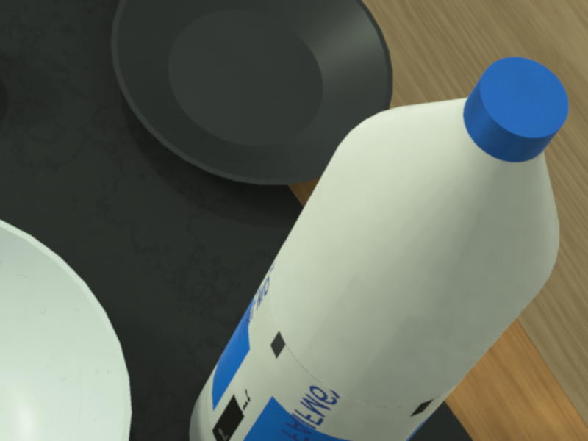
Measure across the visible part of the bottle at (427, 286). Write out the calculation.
Physical span ≈ 8.5 cm
Edges: (300, 215), (504, 330)
Span in pixels = sqrt((504 - 300)^2 + (330 - 215)^2) = 234 px
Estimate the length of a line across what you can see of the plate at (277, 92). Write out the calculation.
Physical span ≈ 14.0 cm
Edges: (123, 92), (392, 92)
Span in pixels = 392 - 123 = 269 px
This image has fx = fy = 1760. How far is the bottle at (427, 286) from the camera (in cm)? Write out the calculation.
Depth = focal length * physical span / span in pixels = 1760 * 8.5 / 234 = 63.9 cm
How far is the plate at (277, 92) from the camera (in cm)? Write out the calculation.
Depth = focal length * physical span / span in pixels = 1760 * 14.0 / 269 = 91.6 cm
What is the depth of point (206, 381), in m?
0.827
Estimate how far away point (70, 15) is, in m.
0.902
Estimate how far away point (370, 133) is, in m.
0.615
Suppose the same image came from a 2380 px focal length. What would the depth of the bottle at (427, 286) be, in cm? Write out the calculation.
Depth = focal length * physical span / span in pixels = 2380 * 8.5 / 234 = 86.5 cm
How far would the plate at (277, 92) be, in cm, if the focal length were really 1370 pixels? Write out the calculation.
Depth = focal length * physical span / span in pixels = 1370 * 14.0 / 269 = 71.3 cm
